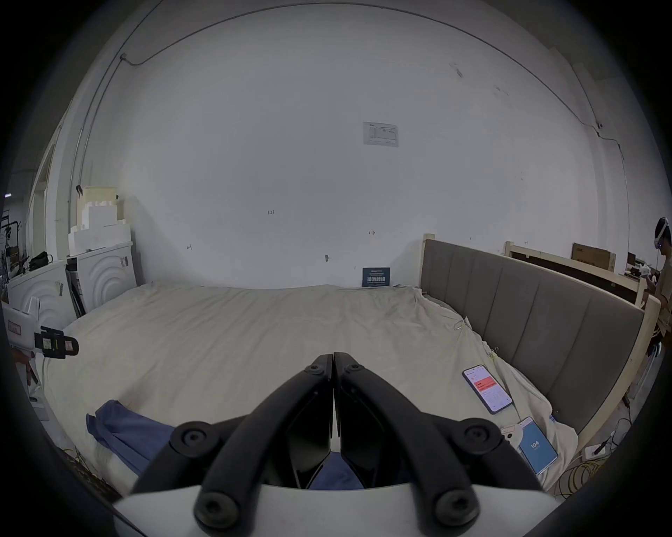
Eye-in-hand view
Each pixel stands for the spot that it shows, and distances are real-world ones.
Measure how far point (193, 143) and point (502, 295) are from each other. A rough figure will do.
189 cm
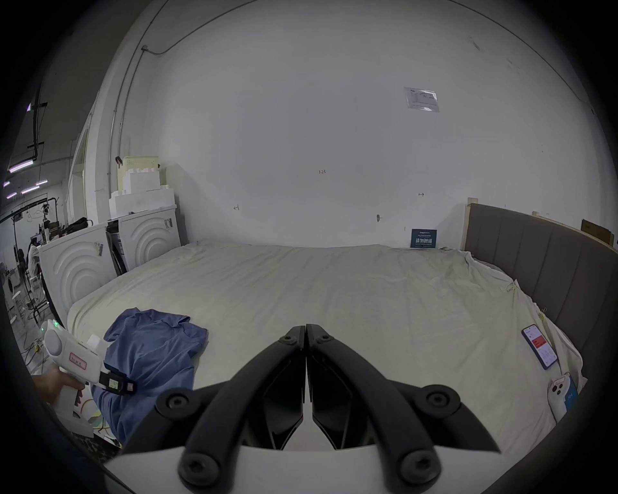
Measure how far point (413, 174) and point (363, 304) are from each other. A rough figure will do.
87 cm
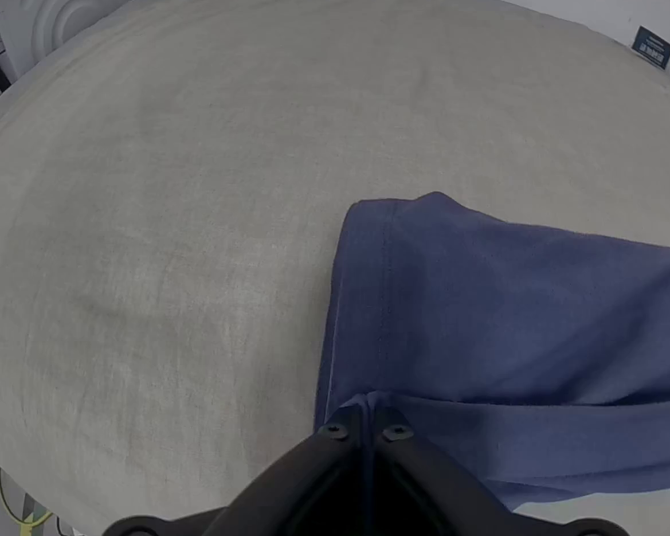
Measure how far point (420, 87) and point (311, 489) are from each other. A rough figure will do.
29 cm
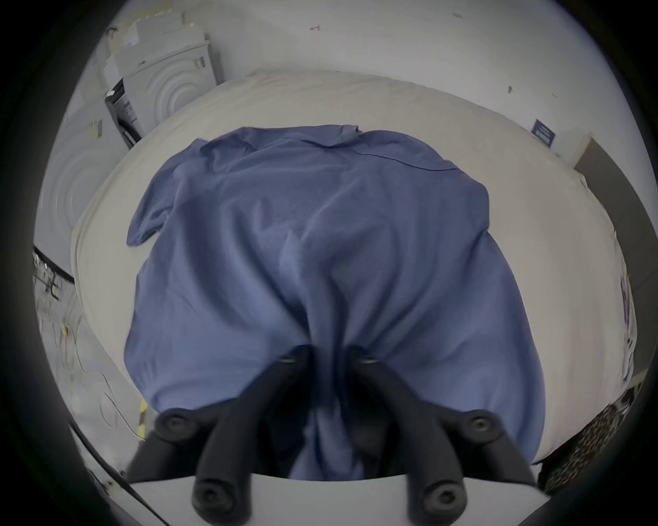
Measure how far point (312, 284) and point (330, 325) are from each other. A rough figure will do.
3 cm
